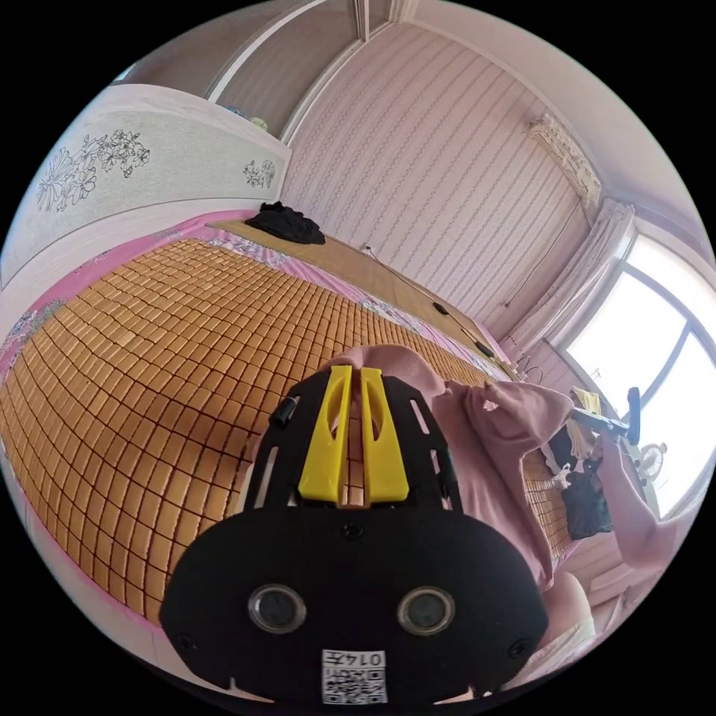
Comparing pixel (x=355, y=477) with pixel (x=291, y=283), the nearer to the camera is pixel (x=355, y=477).
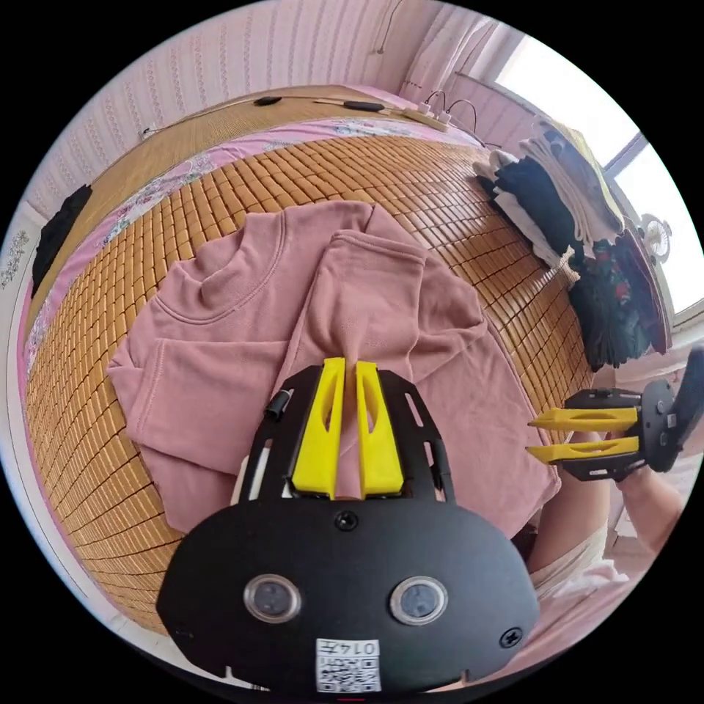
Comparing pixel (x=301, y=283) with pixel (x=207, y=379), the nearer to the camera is pixel (x=207, y=379).
